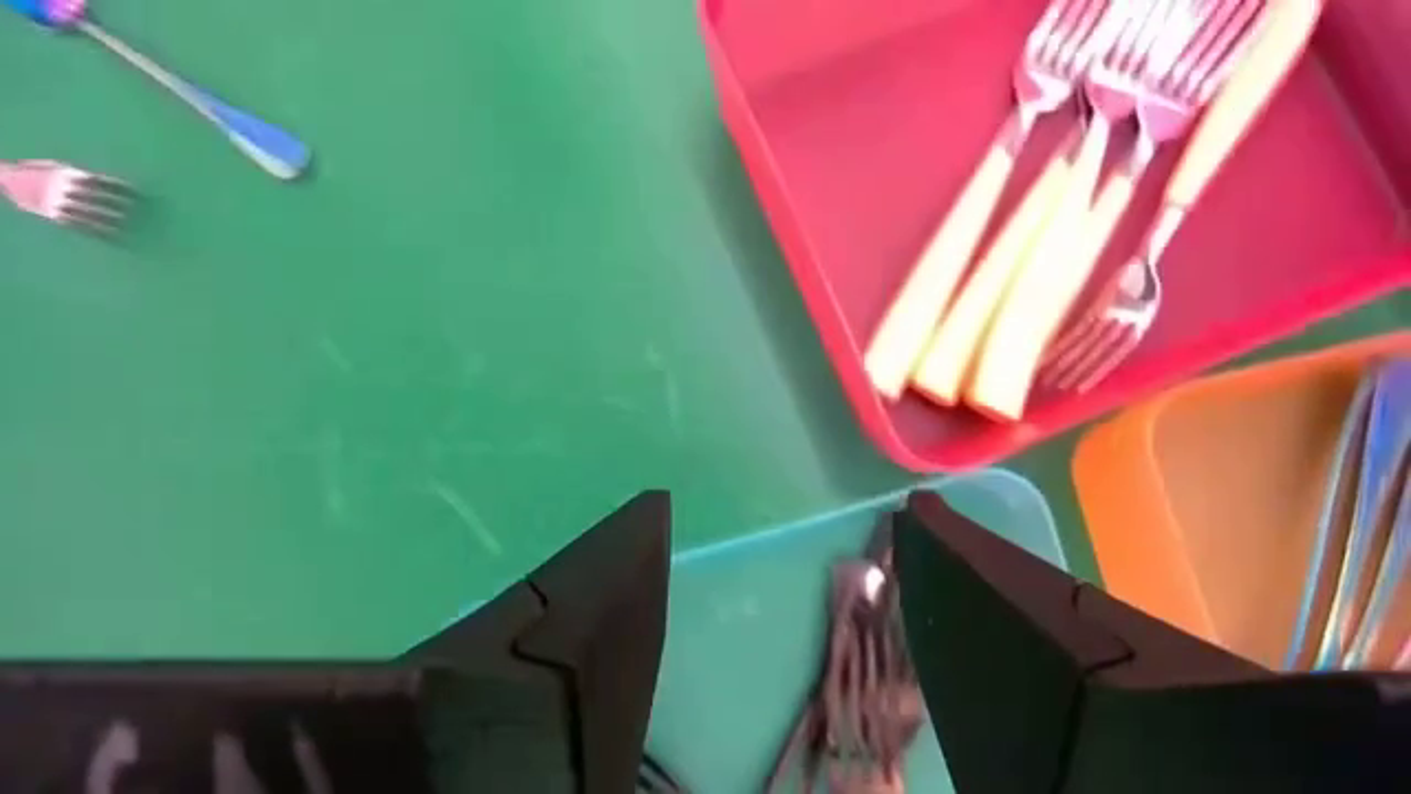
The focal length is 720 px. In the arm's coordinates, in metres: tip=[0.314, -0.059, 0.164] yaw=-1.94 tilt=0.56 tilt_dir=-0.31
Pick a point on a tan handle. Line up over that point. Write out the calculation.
Tan handle: at (942, 371)
Where the gripper would land: (760, 538)
Offset right in the image ≈ 0.068 m
Offset up in the image ≈ 0.061 m
Image right, in the arm's axes = (cos(yaw), sin(yaw)) = (cos(-1.94), sin(-1.94)) = (-0.361, -0.933)
Image up, in the arm's axes = (-sin(yaw), cos(yaw)) = (0.933, -0.361)
Move = offset right * image right + offset up * image up = 0.068 * (-0.361, -0.933) + 0.061 * (0.933, -0.361) = (0.032, -0.085) m
Goal = tip + move = (0.314, -0.059) + (0.032, -0.085) = (0.346, -0.144) m
Distance to move = sqrt(0.032^2 + (-0.085)^2) = 0.091 m
Lined up already (within 0.02 m)? 0.091 >= 0.02, so no
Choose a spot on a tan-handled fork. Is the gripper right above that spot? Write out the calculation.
Tan-handled fork: at (1061, 47)
Where the gripper would land: (760, 538)
Offset right in the image ≈ 0.125 m
Offset up in the image ≈ 0.200 m
Image right, in the arm's axes = (cos(yaw), sin(yaw)) = (cos(-1.94), sin(-1.94)) = (-0.361, -0.933)
Image up, in the arm's axes = (-sin(yaw), cos(yaw)) = (0.933, -0.361)
Move = offset right * image right + offset up * image up = 0.125 * (-0.361, -0.933) + 0.200 * (0.933, -0.361) = (0.141, -0.189) m
Goal = tip + move = (0.314, -0.059) + (0.141, -0.189) = (0.455, -0.248) m
Distance to move = sqrt(0.141^2 + (-0.189)^2) = 0.236 m
Lined up (within 0.02 m)? 0.236 >= 0.02, so no
